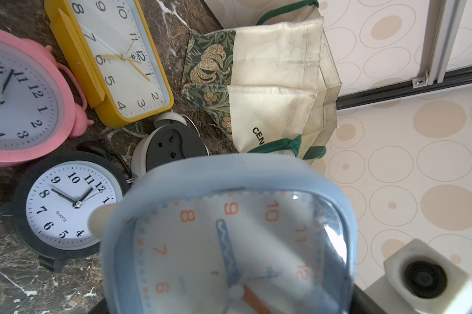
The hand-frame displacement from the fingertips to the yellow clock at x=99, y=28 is 15.9 centimeters to the left, 12.2 centimeters up and 23.4 centimeters forward.
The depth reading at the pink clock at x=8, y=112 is 18.7 centimeters.
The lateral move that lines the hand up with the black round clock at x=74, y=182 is 17.1 centimeters to the left.
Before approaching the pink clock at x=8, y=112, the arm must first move 19.9 centimeters to the left and 5.1 centimeters up.
